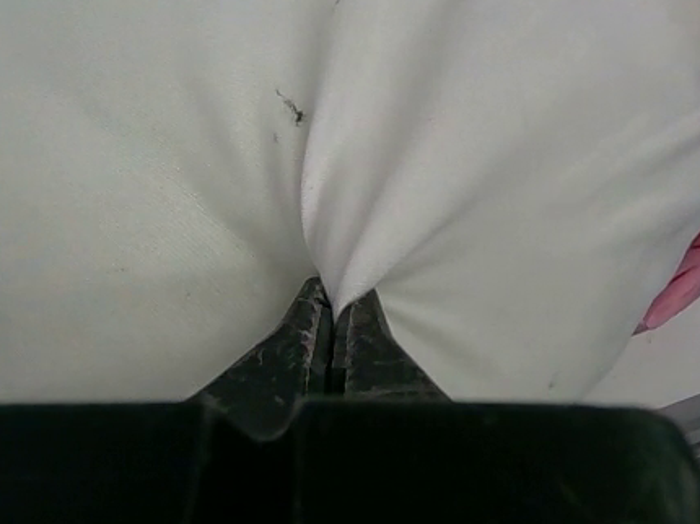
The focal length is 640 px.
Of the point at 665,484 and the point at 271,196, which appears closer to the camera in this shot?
the point at 665,484

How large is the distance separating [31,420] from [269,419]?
4.2 cm

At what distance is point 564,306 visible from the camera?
199mm

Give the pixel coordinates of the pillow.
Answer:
[477,72]

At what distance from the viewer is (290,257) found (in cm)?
16.8

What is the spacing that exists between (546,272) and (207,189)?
103 millimetres

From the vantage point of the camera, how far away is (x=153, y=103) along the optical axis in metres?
0.166

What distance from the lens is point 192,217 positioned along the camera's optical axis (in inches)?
6.49

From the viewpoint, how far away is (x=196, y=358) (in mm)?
170

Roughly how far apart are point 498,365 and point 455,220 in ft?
0.148

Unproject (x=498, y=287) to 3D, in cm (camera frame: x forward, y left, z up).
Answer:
(18.5, -4.3, -0.7)

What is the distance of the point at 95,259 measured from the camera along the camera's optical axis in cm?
15.9

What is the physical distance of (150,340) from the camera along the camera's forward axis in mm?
167

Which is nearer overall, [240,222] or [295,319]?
[295,319]

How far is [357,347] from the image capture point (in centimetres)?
10.3

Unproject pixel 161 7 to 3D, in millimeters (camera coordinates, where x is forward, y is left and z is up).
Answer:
(172, 51, 70)

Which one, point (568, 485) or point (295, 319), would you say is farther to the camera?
point (295, 319)

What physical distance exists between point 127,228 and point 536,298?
11.8cm
